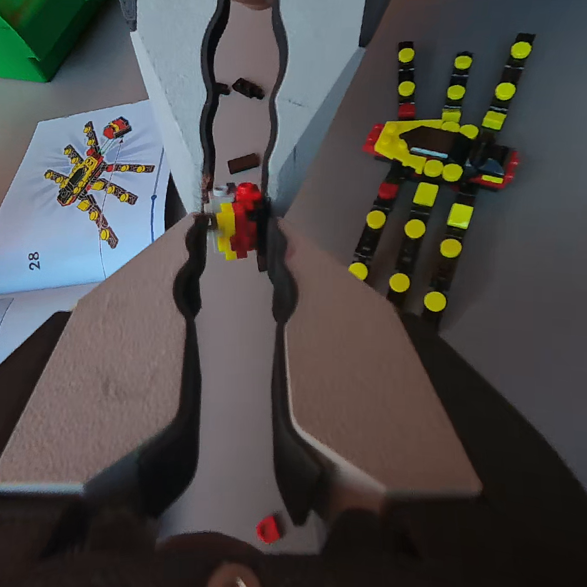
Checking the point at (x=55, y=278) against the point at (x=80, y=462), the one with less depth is the point at (x=80, y=462).
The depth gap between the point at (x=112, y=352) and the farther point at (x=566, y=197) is 0.140 meters.
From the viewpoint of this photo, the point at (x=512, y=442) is 0.076 meters away.
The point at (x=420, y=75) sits 0.265 meters from the camera.
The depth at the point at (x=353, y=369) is 0.085 meters.
